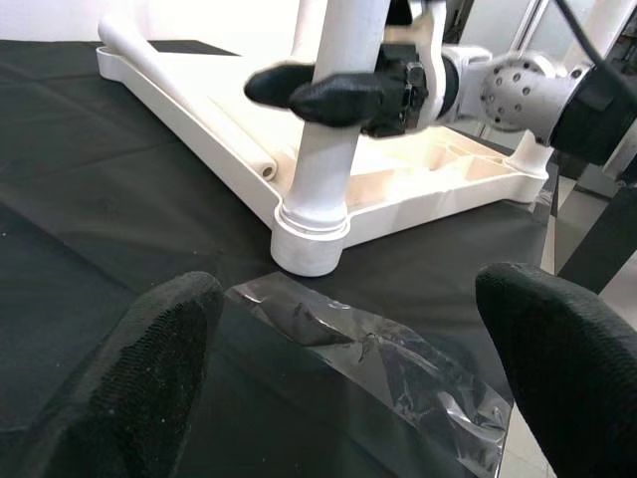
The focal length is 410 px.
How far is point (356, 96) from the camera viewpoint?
23.0 cm

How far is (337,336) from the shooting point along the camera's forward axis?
0.26 meters

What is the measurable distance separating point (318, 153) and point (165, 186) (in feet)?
0.56

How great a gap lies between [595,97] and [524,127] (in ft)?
0.15

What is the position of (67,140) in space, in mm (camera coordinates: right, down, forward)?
(-246, -95, 397)

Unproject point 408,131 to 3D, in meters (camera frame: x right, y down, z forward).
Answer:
(0.061, -0.071, 0.272)

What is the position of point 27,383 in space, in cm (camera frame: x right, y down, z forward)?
(-14.1, 7.1, 19.7)

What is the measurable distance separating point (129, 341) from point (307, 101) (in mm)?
184

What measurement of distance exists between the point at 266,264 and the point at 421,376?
0.444ft

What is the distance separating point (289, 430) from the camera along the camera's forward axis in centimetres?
20.6

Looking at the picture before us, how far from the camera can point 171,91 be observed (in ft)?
1.52

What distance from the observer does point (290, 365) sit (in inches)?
9.35

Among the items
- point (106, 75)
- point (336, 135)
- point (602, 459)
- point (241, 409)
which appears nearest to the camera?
point (602, 459)

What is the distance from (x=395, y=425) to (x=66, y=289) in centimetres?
21.2

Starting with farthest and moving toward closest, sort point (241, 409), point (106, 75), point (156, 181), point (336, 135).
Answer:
1. point (106, 75)
2. point (156, 181)
3. point (336, 135)
4. point (241, 409)

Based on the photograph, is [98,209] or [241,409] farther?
[98,209]

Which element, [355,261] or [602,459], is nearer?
[602,459]

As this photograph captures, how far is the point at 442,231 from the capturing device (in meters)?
0.41

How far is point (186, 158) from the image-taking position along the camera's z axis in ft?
1.35

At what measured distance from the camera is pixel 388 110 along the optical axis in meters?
0.25

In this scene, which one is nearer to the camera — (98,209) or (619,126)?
(619,126)

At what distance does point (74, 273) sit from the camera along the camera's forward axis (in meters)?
0.26

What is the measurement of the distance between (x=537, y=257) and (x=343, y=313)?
0.24m
